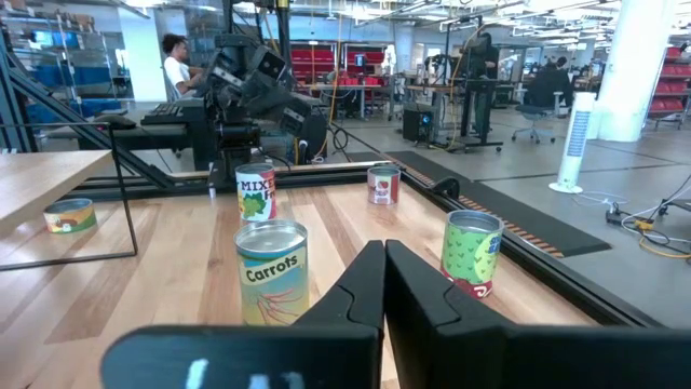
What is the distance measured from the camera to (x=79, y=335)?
33.9cm

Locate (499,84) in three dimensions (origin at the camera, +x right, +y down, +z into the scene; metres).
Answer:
(2.053, -1.542, 4.752)

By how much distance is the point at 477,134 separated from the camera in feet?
16.785

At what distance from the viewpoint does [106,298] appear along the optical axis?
0.394m

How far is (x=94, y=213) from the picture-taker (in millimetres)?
579

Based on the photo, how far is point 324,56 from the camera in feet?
15.489

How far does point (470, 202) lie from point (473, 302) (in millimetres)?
3390

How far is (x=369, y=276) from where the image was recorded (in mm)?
78

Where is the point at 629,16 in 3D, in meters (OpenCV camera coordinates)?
(3.554, -2.292, 4.389)

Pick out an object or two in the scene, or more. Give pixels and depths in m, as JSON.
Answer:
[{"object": "green-labelled can", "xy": [472, 251], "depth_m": 0.381}]

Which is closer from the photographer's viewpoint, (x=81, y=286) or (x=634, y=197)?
(x=81, y=286)

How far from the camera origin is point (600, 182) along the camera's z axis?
373.3cm

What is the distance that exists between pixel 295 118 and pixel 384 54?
4.745m

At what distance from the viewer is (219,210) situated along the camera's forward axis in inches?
25.49

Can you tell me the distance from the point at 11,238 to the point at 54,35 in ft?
15.409

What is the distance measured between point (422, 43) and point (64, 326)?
537.4cm

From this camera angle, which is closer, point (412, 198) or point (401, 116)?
point (412, 198)

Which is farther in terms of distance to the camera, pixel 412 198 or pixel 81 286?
pixel 412 198
